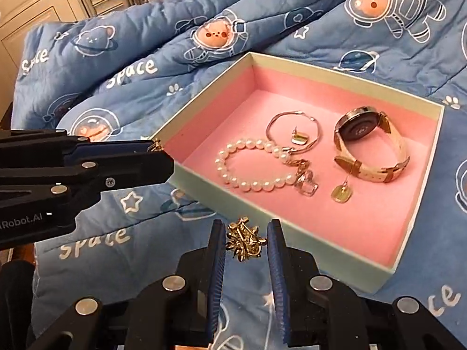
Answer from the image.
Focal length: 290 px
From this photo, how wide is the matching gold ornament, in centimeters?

Around 2.0 centimetres across.

